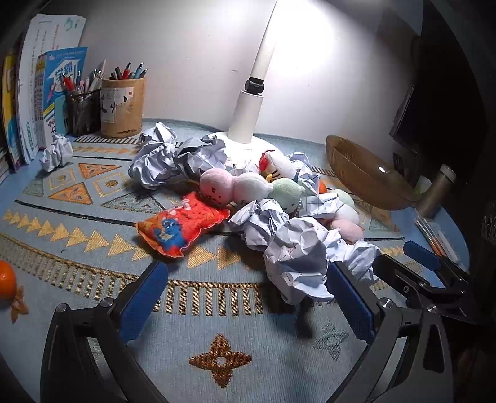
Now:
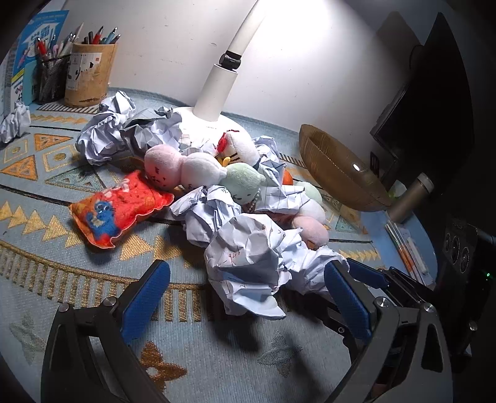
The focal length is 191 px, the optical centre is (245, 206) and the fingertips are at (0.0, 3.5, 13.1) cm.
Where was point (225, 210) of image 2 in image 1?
[277, 218]
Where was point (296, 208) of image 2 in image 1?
[333, 212]
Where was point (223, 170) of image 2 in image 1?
[270, 186]
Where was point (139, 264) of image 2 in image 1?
[206, 270]
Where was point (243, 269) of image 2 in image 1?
[299, 261]
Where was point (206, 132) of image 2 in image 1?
[244, 154]
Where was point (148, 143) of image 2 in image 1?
[201, 168]
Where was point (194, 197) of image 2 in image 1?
[251, 209]
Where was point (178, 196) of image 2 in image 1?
[233, 211]
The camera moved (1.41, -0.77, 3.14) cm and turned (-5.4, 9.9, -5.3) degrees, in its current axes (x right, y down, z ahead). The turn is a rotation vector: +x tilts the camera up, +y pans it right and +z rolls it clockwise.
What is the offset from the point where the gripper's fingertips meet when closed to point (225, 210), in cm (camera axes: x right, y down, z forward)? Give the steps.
Match in image 1: (277, 218)
Lens distortion: small
Corrected for the turn = (277, 218) rotated by (5.4, -9.9, 5.3) degrees = (243, 201)
Disparity in x = 243 - 225 = 18 px
Pixels from centre = 243 - 245 = -2 px
Depth = (focal length * move right - pixels from centre * move ahead) / disparity = (191 * 1.41 - (-2) * 3.14) / 18 = (269.31 - (-6.28)) / 18 = 275.59 / 18 = 15.3 cm
Right of the camera = (x - centre x) * depth / focal length = (225 - 245) * 15.3 / 191 = -1.6 cm
Down from the camera = (y - centre y) * depth / focal length = (210 - 206) * 15.3 / 191 = 0.3 cm
From the fingertips = (right, down, depth) - fingertips = (-1.6, 0.3, 15.3) - (0.0, 3.5, 13.1) = (-1.6, -3.2, 2.2) cm
Is that point where the fingertips would close? no
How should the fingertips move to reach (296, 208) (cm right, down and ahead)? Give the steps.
Match in image 1: (333, 212)
Lens distortion: small
Corrected for the turn = (333, 212) rotated by (5.4, -9.9, 5.3) degrees = (296, 200)
Disparity in y = 200 - 208 = -8 px, too small to triangulate
Estimated depth: about 20.1 cm
Right of the camera = (x - centre x) * depth / focal length = (296 - 245) * 20.1 / 191 = 5.4 cm
Down from the camera = (y - centre y) * depth / focal length = (208 - 206) * 20.1 / 191 = 0.2 cm
From the fingertips = (right, down, depth) - fingertips = (5.4, 0.2, 20.1) - (0.0, 3.5, 13.1) = (5.4, -3.3, 7.0) cm
Is that point where the fingertips would close? no
